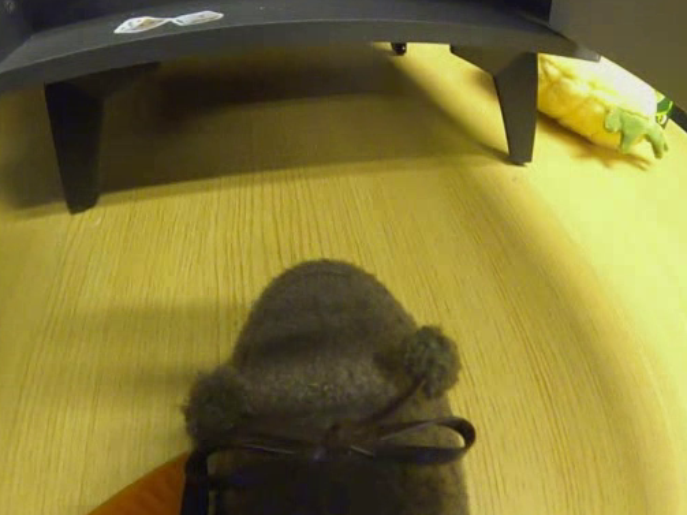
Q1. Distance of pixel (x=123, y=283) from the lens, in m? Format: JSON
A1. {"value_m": 0.227}

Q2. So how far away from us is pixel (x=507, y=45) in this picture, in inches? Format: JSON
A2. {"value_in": 8.8}

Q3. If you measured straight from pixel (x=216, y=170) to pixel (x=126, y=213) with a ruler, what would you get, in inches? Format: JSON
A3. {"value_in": 2.8}

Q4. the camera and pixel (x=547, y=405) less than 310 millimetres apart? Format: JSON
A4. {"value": true}

